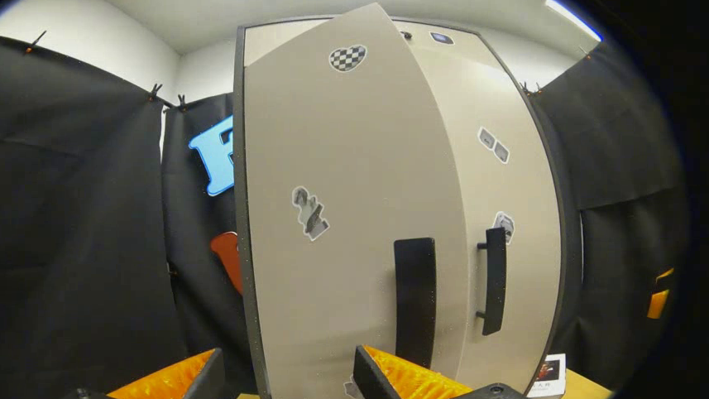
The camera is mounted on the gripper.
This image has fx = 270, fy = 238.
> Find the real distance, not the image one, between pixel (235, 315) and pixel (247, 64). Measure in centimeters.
around 90.8 centimeters
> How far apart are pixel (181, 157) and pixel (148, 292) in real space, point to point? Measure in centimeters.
around 62.8 centimeters
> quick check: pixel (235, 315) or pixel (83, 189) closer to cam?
pixel (83, 189)
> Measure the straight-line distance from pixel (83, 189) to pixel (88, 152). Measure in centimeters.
around 14.0 centimeters
